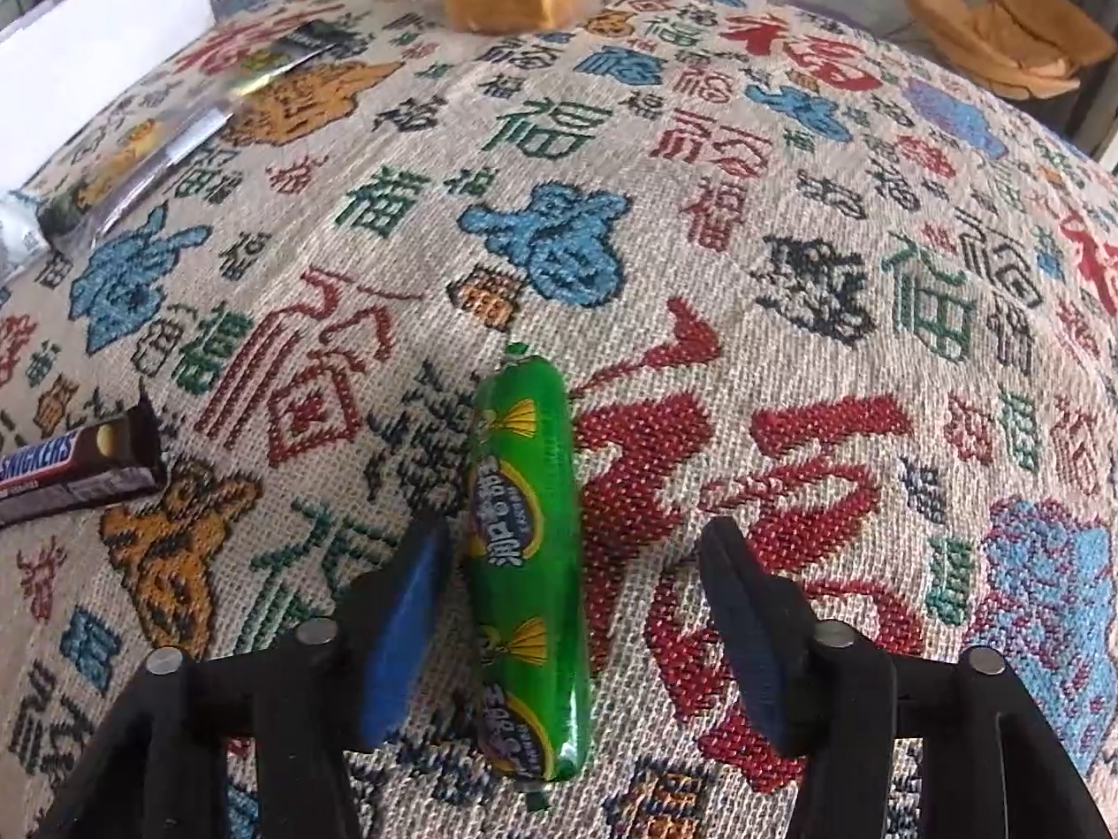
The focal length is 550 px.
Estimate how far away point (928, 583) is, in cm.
11.8
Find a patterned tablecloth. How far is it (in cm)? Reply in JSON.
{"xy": [842, 243], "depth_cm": 18.0}
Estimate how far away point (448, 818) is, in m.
0.087
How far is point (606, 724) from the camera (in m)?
0.101
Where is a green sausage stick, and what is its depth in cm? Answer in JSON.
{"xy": [528, 561], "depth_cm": 10.0}
